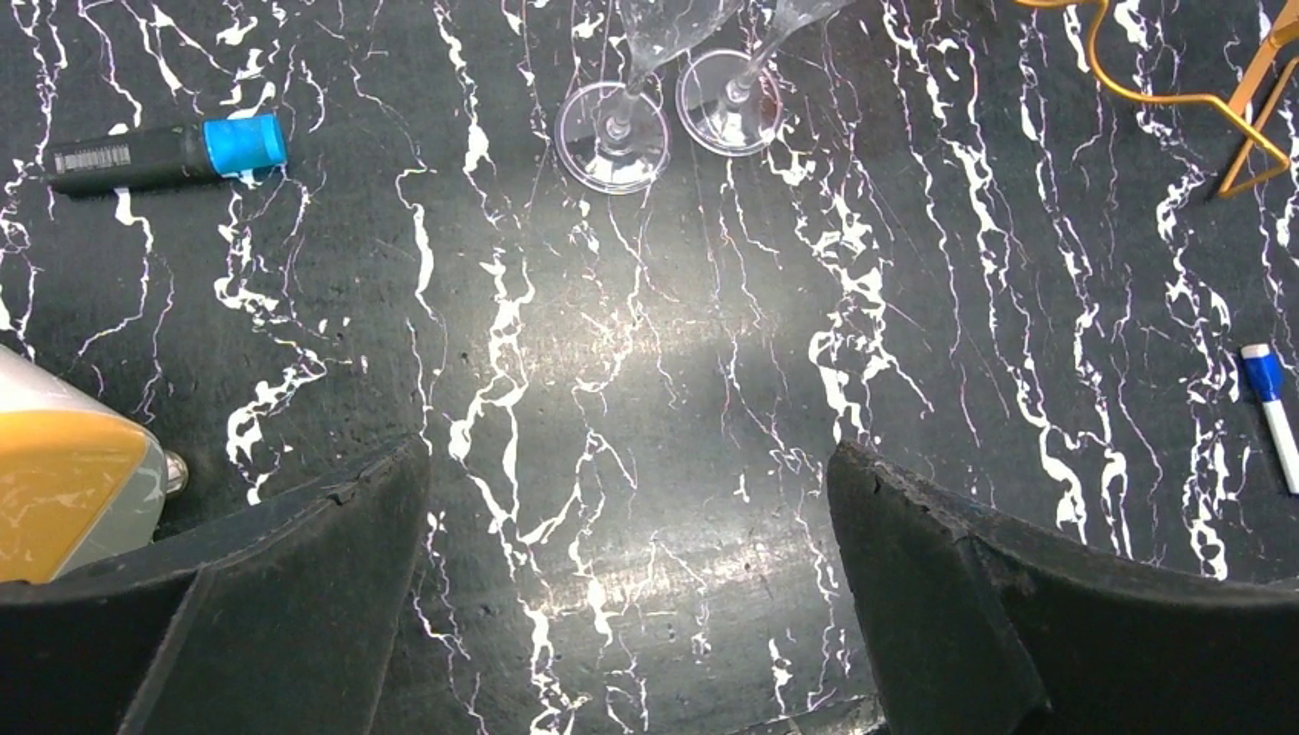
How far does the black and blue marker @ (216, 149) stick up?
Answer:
1.8 centimeters
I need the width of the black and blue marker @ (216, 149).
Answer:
2.7 centimeters
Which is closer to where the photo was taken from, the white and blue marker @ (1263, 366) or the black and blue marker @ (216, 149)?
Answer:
The black and blue marker
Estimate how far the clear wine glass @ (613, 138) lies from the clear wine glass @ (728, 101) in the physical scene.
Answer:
7.8 centimeters
